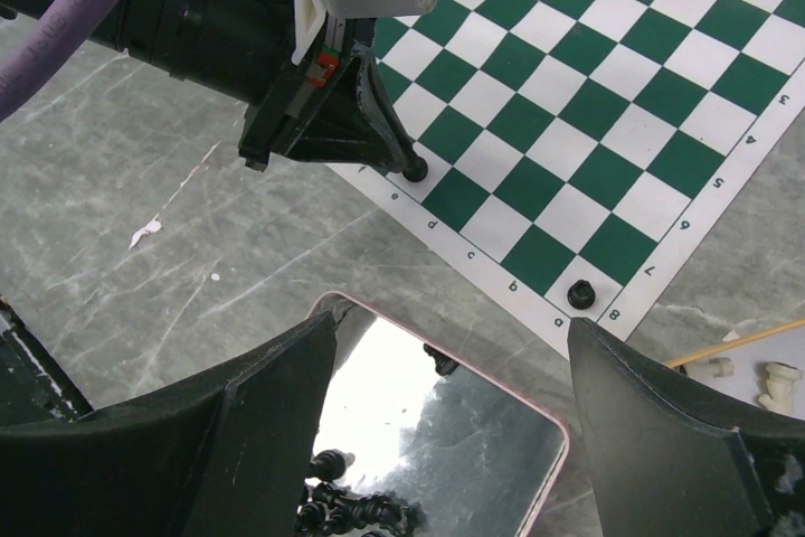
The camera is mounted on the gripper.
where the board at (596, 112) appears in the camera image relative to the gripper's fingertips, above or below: above
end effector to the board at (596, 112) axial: 225 mm
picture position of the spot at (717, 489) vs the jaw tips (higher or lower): lower
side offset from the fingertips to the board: 96 mm right
